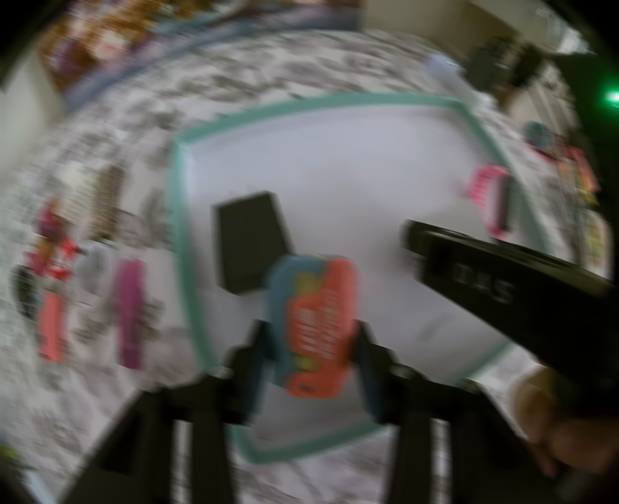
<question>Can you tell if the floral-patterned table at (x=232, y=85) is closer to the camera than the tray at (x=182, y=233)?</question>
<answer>no</answer>
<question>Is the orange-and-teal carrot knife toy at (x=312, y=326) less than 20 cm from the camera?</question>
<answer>yes</answer>
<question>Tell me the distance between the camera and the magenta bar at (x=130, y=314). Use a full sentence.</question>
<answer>In camera coordinates, the magenta bar at (x=130, y=314) has a depth of 13.3 cm.</answer>
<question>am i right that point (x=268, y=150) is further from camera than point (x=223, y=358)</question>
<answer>yes</answer>
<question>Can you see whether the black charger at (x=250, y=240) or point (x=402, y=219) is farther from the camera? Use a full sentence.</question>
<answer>When the black charger at (x=250, y=240) and point (x=402, y=219) are compared by camera distance, the farther is point (x=402, y=219).</answer>
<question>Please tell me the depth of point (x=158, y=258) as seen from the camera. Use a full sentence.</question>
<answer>The depth of point (x=158, y=258) is 15.2 cm.</answer>
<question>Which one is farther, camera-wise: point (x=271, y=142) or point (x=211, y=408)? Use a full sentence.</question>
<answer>Out of point (x=271, y=142) and point (x=211, y=408), the one further from the camera is point (x=271, y=142).</answer>
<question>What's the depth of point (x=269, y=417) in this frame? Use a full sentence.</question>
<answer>The distance from the camera to point (x=269, y=417) is 12.8 cm.</answer>
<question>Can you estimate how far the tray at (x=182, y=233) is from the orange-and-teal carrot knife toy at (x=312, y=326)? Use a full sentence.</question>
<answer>distance from the orange-and-teal carrot knife toy at (x=312, y=326) to the tray at (x=182, y=233) is roughly 9.8 cm</answer>
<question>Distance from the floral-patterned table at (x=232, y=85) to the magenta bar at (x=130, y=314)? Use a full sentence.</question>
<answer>The magenta bar at (x=130, y=314) and the floral-patterned table at (x=232, y=85) are 25.1 cm apart.</answer>
